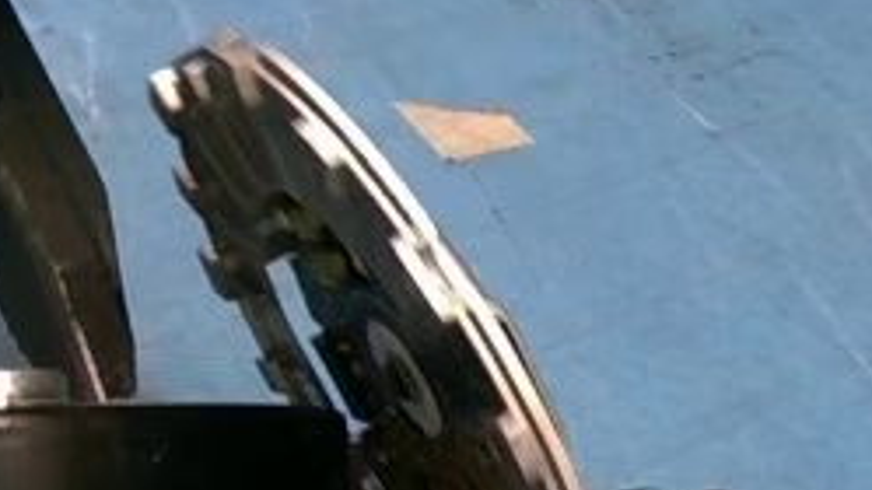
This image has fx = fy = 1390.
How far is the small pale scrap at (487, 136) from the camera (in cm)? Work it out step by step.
Physical size ~ 2.9 cm
Edges: (416, 130), (531, 141)
Size in pixels = sqrt((531 - 416)**2 + (141 - 130)**2) = 116 px
Depth = focal length * physical size / size in pixels = 1390 * 2.9 / 116 = 34.8 cm
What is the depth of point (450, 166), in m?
0.339
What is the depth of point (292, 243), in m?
0.154
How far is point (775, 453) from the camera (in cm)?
28.0
